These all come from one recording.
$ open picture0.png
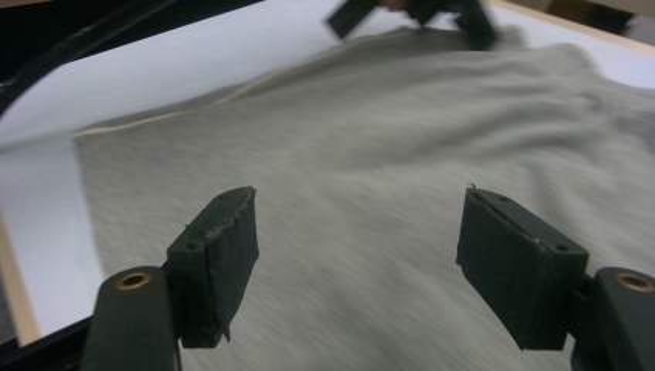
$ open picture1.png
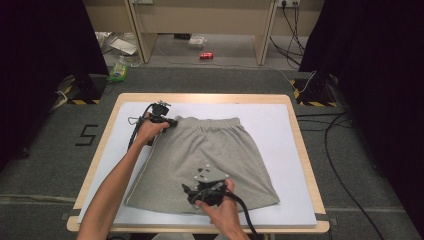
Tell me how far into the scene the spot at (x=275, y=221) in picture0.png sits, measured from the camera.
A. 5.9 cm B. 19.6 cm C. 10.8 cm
B. 19.6 cm
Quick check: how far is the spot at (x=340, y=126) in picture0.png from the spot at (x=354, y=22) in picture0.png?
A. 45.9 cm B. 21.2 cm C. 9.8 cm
C. 9.8 cm
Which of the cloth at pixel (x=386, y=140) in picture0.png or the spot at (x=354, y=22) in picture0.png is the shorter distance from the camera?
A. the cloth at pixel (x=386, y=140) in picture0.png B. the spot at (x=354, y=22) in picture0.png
A. the cloth at pixel (x=386, y=140) in picture0.png
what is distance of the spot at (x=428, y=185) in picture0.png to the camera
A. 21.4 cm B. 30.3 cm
A. 21.4 cm
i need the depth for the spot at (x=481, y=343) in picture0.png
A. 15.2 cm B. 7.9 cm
A. 15.2 cm
